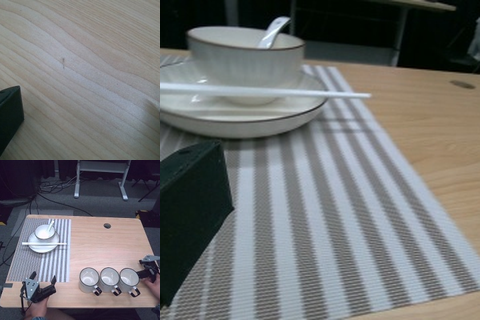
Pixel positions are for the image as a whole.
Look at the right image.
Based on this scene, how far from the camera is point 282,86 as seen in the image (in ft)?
0.980

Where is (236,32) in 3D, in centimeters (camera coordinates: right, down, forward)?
(-9.9, -15.4, 36.2)

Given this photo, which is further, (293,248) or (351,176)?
(351,176)

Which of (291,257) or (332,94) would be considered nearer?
(291,257)

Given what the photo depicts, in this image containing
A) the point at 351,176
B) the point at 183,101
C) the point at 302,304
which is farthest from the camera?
the point at 183,101

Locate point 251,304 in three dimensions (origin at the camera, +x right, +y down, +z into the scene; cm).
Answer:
(-3.3, 7.0, 14.4)

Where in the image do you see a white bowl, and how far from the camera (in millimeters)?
(246, 56), 264 millimeters

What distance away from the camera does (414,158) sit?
27.5 centimetres

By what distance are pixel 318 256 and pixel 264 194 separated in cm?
6.6

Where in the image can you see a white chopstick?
(224, 89)

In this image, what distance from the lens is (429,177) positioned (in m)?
0.247

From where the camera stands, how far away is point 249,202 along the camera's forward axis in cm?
20.4

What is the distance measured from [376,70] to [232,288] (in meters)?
0.481

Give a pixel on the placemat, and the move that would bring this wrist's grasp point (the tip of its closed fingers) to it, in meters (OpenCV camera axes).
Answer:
(327, 220), offset (-0.012, 0.045, 0.088)

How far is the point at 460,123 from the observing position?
1.193ft

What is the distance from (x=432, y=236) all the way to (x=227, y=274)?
0.128 metres

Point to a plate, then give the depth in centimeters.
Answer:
(232, 109), 31.6 centimeters

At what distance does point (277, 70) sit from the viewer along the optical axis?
281 mm

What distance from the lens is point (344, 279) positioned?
15.8cm

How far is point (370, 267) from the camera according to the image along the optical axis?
165 millimetres

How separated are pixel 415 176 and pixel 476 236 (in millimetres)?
73
